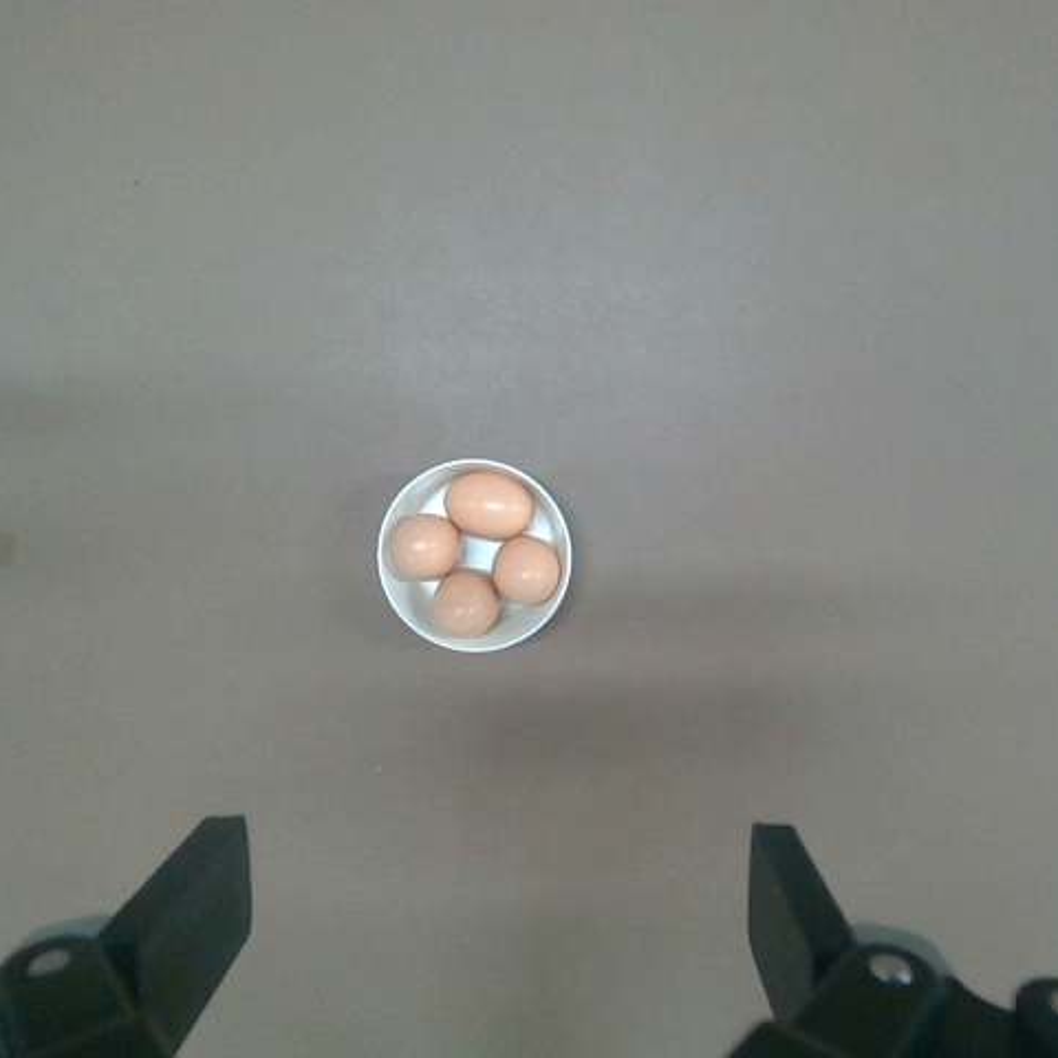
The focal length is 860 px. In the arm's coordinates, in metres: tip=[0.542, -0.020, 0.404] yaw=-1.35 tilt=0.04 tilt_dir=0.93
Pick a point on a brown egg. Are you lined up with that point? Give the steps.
Brown egg: at (466, 600)
Spot straight below the gripper: (555, 580)
Error right in the picture ≈ -0.055 m
Error up in the picture ≈ -0.012 m
Picture right, in the arm's axes = (cos(yaw), sin(yaw)) = (cos(-1.35), sin(-1.35)) = (0.219, -0.976)
Picture up, in the arm's axes = (-sin(yaw), cos(yaw)) = (0.976, 0.219)
Move = error right × picture right + error up × picture up = -0.055 × (0.219, -0.976) + (-0.012) × (0.976, 0.219) = (-0.024, 0.051) m
Goal = tip + move = (0.542, -0.020) + (-0.024, 0.051) = (0.518, 0.031) m
Distance to move = √((-0.024)² + 0.051²) = 0.056 m
Lined up (within 0.02 m)? 0.056 ≥ 0.02, so no
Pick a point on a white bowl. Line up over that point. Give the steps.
White bowl: at (422, 497)
Spot straight below the gripper: (555, 580)
Error right in the picture ≈ -0.085 m
Error up in the picture ≈ 0.051 m
Picture right, in the arm's axes = (cos(yaw), sin(yaw)) = (cos(-1.35), sin(-1.35)) = (0.219, -0.976)
Picture up, in the arm's axes = (-sin(yaw), cos(yaw)) = (0.976, 0.219)
Move = error right × picture right + error up × picture up = -0.085 × (0.219, -0.976) + 0.051 × (0.976, 0.219) = (0.031, 0.094) m
Goal = tip + move = (0.542, -0.020) + (0.031, 0.094) = (0.573, 0.074) m
Distance to move = √(0.031² + 0.094²) = 0.099 m
Lined up to begin with (within 0.02 m)? 0.099 ≥ 0.02, so no
